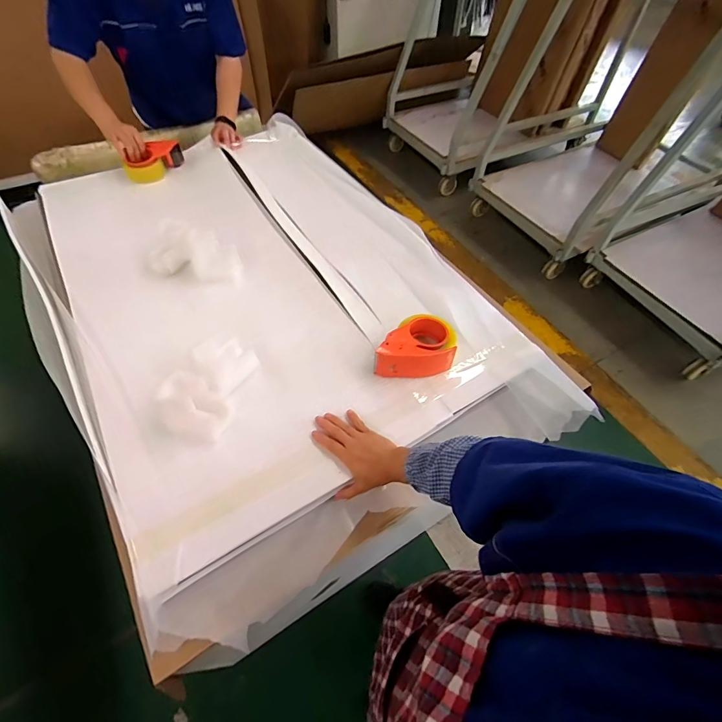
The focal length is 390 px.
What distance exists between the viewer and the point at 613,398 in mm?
1847

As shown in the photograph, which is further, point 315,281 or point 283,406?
point 315,281

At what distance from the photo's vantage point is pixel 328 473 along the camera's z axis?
0.642 m

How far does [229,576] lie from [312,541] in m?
0.129

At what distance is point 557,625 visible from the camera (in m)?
0.241

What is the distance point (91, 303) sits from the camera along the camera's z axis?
84.8 centimetres

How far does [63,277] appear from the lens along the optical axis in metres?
0.890

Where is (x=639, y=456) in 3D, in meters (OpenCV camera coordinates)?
(1.226, 0.420, 1.734)

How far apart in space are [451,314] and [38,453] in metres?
1.748

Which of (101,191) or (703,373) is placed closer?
(101,191)

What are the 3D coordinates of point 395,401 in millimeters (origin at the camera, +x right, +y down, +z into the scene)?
(63, 73, 712)

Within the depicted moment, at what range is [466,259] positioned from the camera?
2.277 metres

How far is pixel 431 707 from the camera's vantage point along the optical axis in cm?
26.6

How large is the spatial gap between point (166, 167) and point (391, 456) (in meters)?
1.093

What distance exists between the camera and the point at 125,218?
1.018m

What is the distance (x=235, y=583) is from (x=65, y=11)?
1512mm

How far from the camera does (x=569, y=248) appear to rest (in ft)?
7.076

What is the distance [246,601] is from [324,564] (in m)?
0.122

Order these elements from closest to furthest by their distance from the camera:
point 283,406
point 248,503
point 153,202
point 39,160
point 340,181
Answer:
point 248,503 → point 283,406 → point 153,202 → point 340,181 → point 39,160

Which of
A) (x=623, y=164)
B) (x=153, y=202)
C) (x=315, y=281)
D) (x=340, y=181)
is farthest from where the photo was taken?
(x=623, y=164)

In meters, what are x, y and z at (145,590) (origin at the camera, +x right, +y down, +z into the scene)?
(-0.292, 0.312, 0.535)

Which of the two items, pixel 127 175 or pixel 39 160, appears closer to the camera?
pixel 127 175

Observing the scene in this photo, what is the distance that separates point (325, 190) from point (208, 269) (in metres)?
0.463
